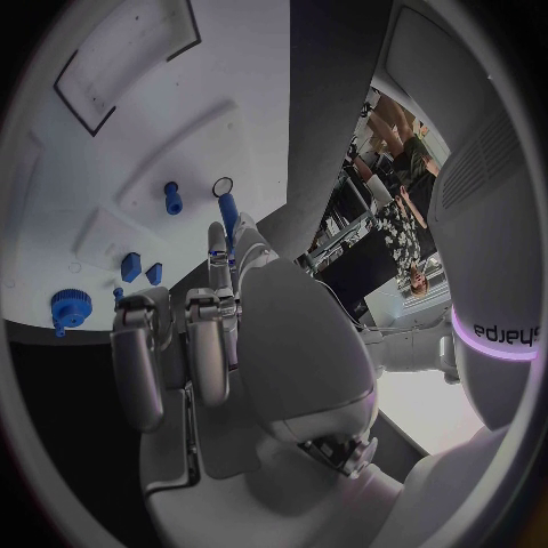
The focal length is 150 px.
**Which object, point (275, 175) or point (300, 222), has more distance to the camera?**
Point (300, 222)

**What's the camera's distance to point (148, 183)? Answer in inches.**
3.5 inches

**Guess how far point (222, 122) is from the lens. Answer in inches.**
3.6 inches

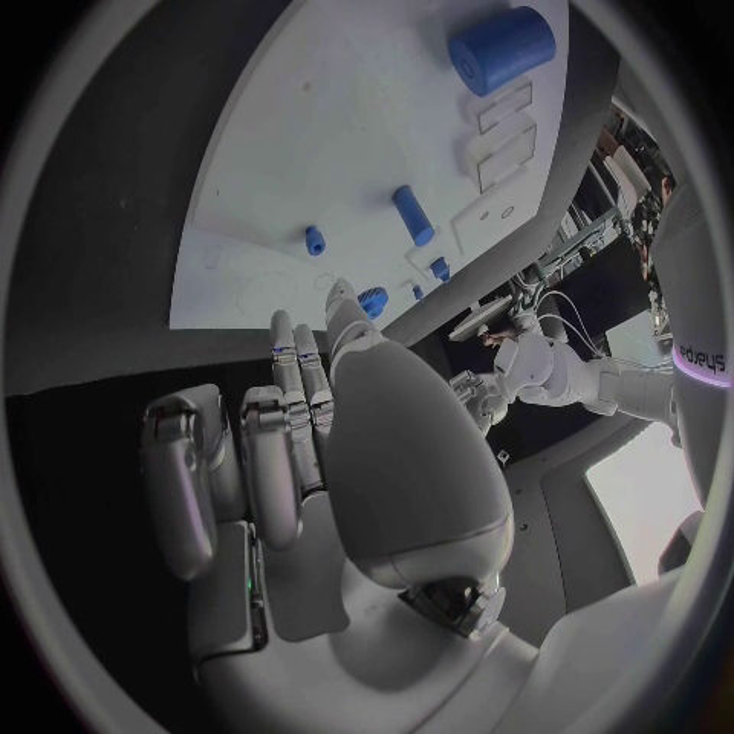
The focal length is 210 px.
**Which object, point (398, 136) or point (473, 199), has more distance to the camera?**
Point (473, 199)

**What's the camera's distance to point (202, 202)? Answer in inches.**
3.2 inches

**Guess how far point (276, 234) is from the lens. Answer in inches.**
5.1 inches

